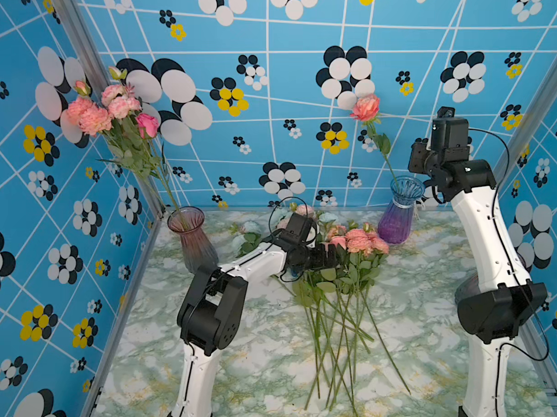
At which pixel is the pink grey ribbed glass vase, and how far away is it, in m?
(201, 258), 0.992 m
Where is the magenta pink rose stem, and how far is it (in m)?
(147, 124), 0.798 m
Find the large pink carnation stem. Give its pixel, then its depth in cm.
(88, 117), 74.5 cm
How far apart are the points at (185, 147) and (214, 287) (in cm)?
63.1
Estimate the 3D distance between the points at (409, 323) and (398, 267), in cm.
19.1
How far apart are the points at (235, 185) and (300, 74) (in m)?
0.446
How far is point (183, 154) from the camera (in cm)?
108.6
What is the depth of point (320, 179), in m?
1.180
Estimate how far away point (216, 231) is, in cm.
116.7
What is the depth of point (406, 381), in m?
0.846
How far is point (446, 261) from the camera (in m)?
1.086
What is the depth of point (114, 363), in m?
0.882
